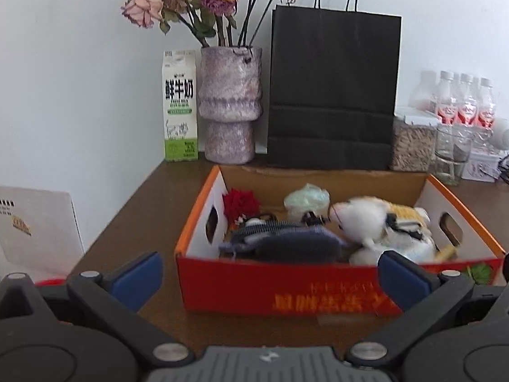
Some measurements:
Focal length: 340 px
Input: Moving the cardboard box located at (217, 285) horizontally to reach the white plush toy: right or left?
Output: right
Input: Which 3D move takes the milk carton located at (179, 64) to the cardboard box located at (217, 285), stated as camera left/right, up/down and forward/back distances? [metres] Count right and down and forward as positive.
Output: (0.139, 0.319, -0.362)
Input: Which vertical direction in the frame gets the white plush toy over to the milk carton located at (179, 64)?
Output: up
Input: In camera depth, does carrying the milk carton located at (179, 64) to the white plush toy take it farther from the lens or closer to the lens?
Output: closer
